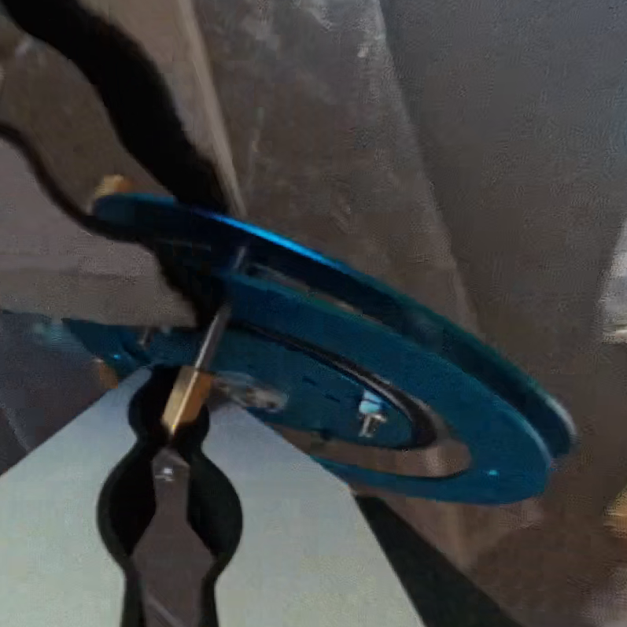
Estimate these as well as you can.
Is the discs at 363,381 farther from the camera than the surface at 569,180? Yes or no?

no

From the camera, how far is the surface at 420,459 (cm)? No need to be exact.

20cm from the camera.

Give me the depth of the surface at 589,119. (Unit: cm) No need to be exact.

About 31cm from the camera.

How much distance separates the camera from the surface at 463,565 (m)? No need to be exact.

0.27m from the camera.

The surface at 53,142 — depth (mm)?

I'd say 187mm.

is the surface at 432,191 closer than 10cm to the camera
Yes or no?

no

